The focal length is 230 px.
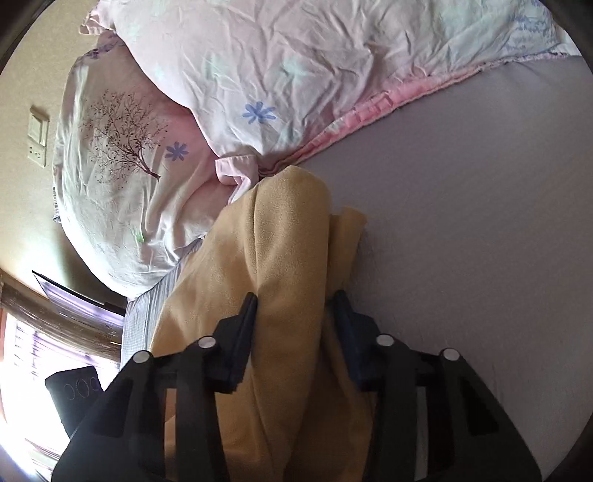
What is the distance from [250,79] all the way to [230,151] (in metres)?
0.08

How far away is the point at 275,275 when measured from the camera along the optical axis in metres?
0.09

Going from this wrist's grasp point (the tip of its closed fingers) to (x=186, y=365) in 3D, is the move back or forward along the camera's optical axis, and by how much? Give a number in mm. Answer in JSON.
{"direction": "back", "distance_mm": 71}

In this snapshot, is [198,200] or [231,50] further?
[198,200]

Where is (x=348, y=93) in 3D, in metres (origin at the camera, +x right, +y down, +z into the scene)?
(0.041, -0.112, 0.144)

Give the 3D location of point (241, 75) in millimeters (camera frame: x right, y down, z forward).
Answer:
(-36, -115, 125)

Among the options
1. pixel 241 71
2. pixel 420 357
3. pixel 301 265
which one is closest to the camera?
pixel 420 357

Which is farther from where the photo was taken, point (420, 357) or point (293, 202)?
point (293, 202)

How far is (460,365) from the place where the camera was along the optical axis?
0.05 meters

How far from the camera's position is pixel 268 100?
14.6cm

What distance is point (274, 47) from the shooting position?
10.6 centimetres

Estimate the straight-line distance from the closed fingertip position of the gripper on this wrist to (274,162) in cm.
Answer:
12.8

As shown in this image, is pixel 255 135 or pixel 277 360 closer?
pixel 277 360

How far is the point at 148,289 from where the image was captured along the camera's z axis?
36.8cm

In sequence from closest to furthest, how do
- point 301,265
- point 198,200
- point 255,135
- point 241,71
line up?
point 301,265 → point 241,71 → point 255,135 → point 198,200

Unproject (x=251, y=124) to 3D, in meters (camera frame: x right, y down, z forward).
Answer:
(-0.034, -0.095, 0.167)

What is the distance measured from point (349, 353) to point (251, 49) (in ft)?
0.57

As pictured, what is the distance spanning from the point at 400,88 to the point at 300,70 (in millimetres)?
70

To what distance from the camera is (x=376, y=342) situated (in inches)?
2.75

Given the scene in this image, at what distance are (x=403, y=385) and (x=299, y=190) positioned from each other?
0.09 m

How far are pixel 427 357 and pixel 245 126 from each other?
0.631ft

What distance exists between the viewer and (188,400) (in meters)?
0.05

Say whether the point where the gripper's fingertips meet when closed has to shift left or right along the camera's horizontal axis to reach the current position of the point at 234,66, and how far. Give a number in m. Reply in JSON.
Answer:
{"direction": "left", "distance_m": 0.042}

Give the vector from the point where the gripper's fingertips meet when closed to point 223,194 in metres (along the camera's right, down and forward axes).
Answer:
(-0.073, -0.085, 0.095)

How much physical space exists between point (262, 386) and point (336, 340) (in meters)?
0.04

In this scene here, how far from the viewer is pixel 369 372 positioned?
0.06 m

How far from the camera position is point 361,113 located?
141 millimetres
